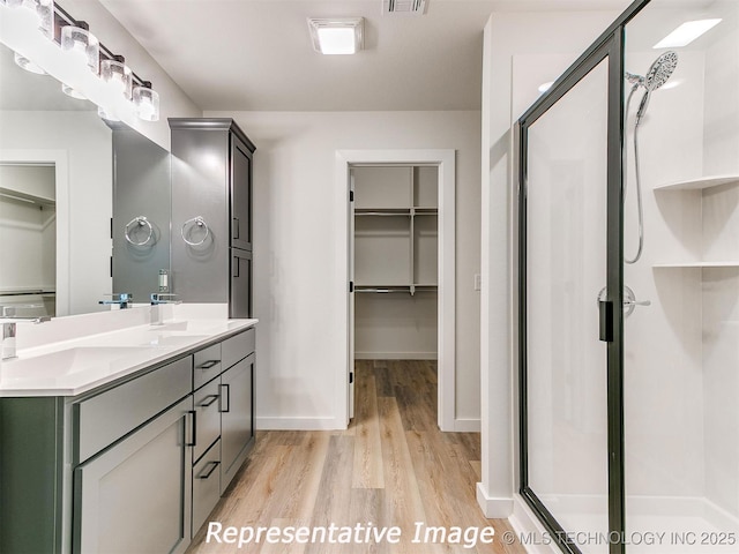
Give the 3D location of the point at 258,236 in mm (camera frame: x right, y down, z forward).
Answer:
(-871, -320, 3045)

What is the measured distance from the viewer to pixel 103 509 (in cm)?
109

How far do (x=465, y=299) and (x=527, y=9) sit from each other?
1.84 metres

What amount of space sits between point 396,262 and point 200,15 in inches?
147

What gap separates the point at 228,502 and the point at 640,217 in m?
2.28

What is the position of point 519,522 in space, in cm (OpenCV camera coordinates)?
(70, 115, 182)

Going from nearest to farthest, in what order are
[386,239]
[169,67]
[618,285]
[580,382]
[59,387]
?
[59,387] → [618,285] → [580,382] → [169,67] → [386,239]

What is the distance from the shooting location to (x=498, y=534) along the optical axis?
1.79 meters

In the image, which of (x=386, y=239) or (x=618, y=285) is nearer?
(x=618, y=285)

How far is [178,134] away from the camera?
2.51 m

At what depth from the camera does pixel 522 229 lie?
6.20ft

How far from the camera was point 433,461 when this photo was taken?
250 centimetres

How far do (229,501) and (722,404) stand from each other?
7.64 feet

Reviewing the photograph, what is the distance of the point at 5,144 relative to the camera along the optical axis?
1387 millimetres

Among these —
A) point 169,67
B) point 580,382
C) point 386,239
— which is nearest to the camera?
point 580,382

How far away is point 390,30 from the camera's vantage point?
6.65 ft

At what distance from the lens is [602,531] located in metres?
1.30

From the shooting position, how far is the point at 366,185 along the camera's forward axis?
5.14m

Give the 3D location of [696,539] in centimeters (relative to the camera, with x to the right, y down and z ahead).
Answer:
(127, 102, 151)

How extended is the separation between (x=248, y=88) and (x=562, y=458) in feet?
9.26

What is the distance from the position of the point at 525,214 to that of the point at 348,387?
190 cm

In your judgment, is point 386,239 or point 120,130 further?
point 386,239

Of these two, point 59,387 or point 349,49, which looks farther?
point 349,49
